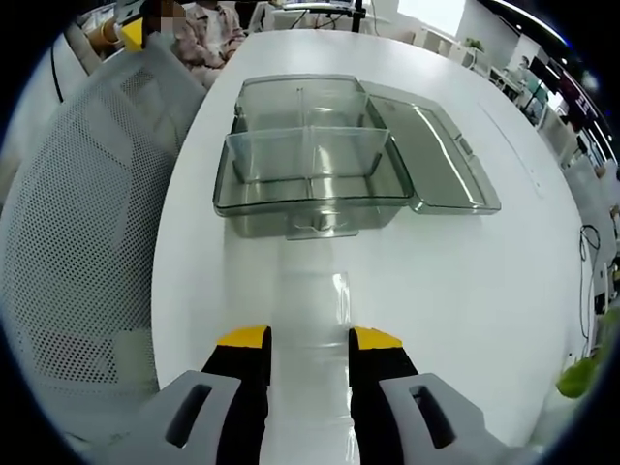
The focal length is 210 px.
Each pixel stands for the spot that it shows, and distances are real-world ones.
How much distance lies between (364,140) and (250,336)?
140mm

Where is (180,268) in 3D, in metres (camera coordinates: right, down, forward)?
(-0.100, 0.024, 0.133)

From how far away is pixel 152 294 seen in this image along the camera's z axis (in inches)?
4.89

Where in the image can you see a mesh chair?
(87, 241)

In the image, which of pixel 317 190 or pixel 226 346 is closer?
pixel 226 346

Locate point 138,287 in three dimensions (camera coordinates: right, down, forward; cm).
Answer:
(-15.1, 4.4, 12.8)

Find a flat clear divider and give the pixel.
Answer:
[312,299]

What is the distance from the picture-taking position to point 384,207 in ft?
0.367

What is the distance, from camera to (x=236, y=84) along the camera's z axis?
23.8 centimetres

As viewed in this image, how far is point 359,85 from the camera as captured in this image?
0.166 m

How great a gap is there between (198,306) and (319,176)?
0.454 feet

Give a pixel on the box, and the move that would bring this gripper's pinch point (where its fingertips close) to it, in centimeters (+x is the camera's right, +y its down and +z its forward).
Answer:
(310,208), offset (-0.4, -7.6, -2.1)

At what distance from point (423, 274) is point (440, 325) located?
0.140 ft

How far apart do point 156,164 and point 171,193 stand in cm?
6.7

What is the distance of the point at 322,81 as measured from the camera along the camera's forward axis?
167mm

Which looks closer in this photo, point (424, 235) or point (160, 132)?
point (424, 235)

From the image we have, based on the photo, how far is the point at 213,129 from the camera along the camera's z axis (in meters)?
0.193

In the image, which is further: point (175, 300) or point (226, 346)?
point (175, 300)

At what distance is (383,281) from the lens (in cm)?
13.5

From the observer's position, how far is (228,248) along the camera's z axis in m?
0.141
